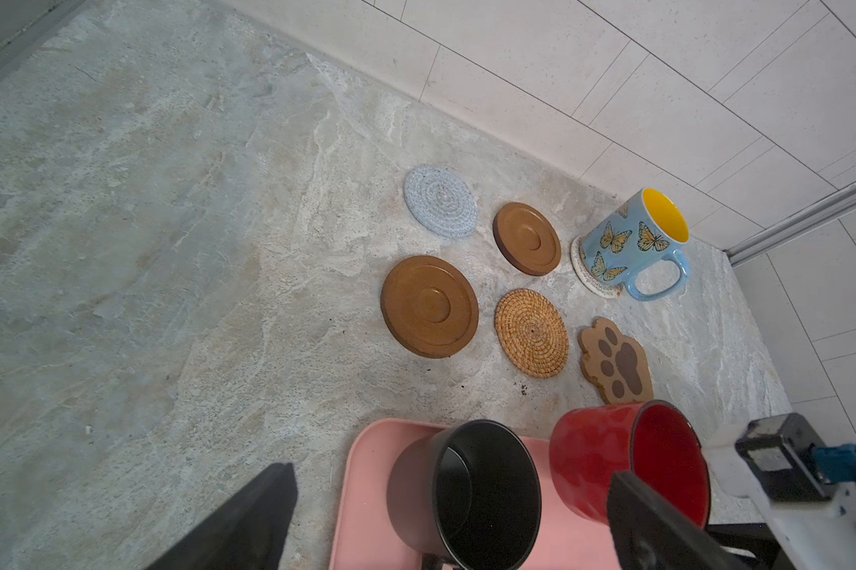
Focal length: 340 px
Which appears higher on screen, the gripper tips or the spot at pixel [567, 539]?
The gripper tips are higher in the 2D image.
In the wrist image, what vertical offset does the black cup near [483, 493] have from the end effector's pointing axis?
Moving 19 centimeters down aligns it.
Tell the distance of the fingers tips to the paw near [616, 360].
Something like 43 centimeters.
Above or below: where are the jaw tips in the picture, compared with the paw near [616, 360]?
The jaw tips appear below the paw near [616, 360] in the picture.
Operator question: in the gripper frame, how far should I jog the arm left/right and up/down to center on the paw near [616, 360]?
You'd move 22 centimeters to the right and 20 centimeters down.
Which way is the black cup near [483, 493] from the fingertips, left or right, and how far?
Maybe 3 centimeters to the right.
